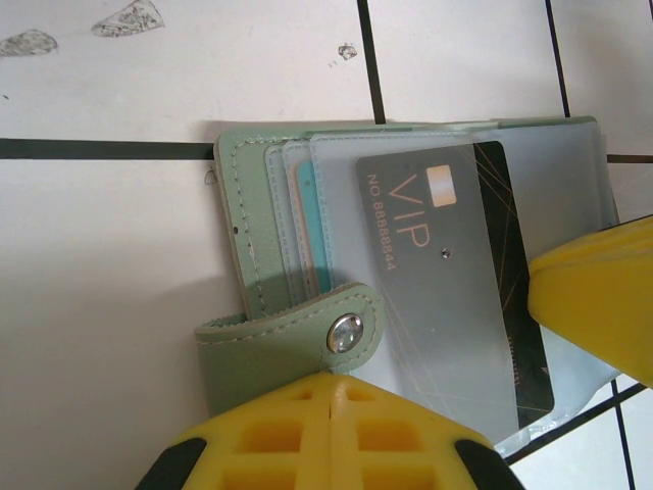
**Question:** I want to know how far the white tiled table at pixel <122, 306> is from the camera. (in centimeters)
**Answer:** Around 8.1 cm.

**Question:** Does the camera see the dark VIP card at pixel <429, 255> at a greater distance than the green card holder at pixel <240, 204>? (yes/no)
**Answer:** Yes.

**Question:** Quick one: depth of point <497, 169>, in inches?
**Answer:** 5.1 in.

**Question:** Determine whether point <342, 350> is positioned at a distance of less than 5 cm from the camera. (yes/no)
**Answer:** No.

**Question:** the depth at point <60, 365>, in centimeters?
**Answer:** Somewhere near 7.5 cm.

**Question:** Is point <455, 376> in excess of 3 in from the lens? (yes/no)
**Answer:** Yes.

